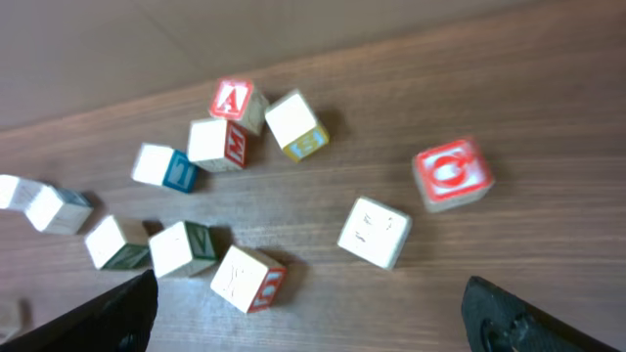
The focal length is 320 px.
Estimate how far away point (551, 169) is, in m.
0.18
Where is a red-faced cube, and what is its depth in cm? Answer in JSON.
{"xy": [451, 170], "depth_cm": 17.1}
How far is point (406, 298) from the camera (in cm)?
18.7
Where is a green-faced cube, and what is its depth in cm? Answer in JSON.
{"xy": [115, 242], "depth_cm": 22.9}
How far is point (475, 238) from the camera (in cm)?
18.5
